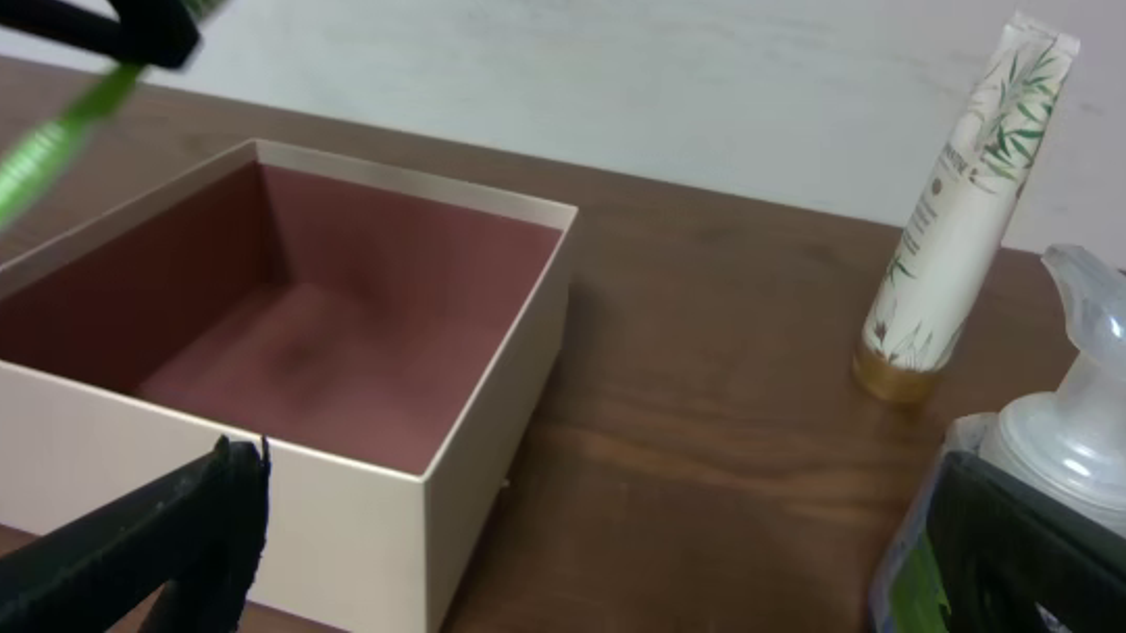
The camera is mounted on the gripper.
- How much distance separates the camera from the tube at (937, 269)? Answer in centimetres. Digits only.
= 33.5
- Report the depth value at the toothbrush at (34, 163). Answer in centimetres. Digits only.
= 18.6
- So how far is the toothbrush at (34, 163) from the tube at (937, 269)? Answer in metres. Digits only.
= 0.361
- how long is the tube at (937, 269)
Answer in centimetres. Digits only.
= 20.4
